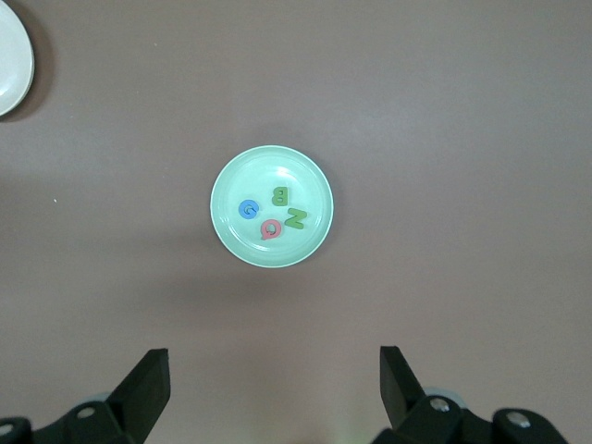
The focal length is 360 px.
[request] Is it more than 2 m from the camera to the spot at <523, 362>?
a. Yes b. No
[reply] b
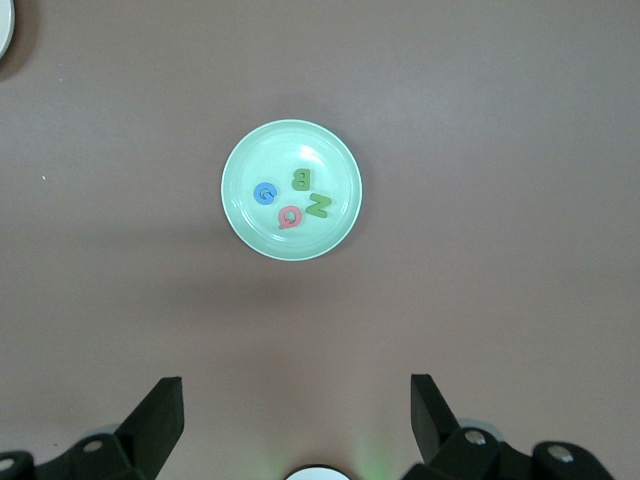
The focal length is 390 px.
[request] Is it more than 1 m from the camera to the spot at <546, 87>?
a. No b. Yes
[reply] a
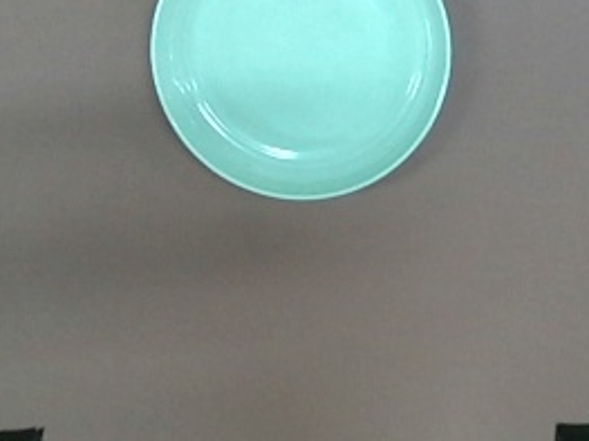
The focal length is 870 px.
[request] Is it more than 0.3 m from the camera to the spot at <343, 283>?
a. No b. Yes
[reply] b
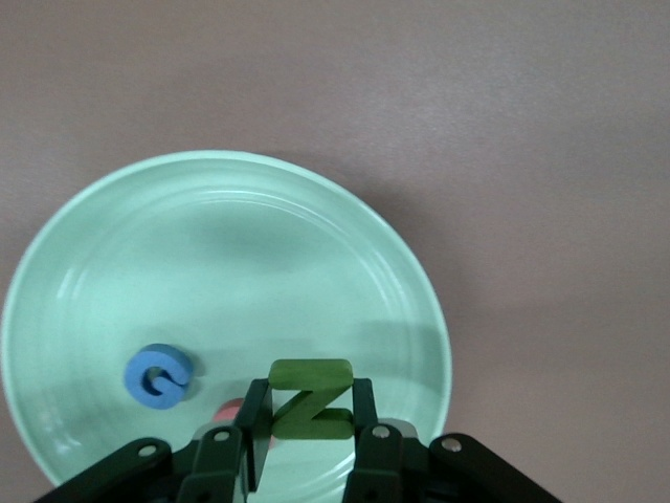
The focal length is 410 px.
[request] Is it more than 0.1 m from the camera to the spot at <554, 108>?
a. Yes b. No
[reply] a
